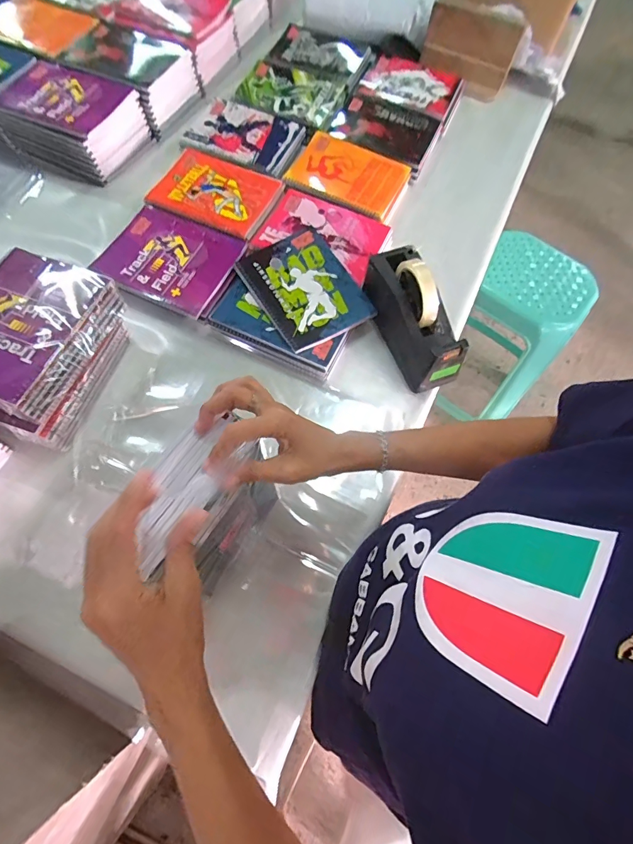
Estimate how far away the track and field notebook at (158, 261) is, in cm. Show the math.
Opposite edges: (116, 237), (223, 283)
Real size ~ 18.5 cm
Size in the image = sqrt((223 - 116)**2 + (283 - 237)**2) = 116 px
Focal length ~ 410 px
Depth = focal length * real size / size in the image = 410 * 18.5 / 116 = 65.4 cm
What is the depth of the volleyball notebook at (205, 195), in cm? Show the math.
Opposite edges: (163, 176), (268, 214)
Real size ~ 19.4 cm
Size in the image = sqrt((268 - 163)**2 + (214 - 176)**2) = 112 px
Depth = focal length * real size / size in the image = 410 * 19.4 / 112 = 71.0 cm
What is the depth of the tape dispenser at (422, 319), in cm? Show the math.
Opposite edges: (379, 253), (448, 382)
Real size ~ 21.5 cm
Size in the image = sqrt((448 - 379)**2 + (382 - 253)**2) = 146 px
Depth = focal length * real size / size in the image = 410 * 21.5 / 146 = 60.4 cm
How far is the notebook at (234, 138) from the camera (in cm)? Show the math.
Opposite edges: (195, 121), (297, 153)
Real size ~ 20.1 cm
Size in the image = sqrt((297 - 195)**2 + (153 - 121)**2) = 107 px
Depth = focal length * real size / size in the image = 410 * 20.1 / 107 = 77.0 cm
